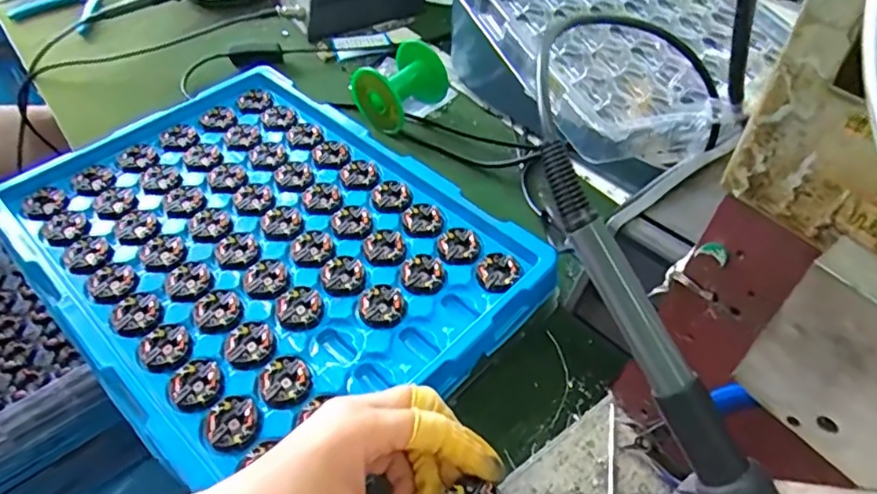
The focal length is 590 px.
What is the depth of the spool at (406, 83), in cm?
60.9
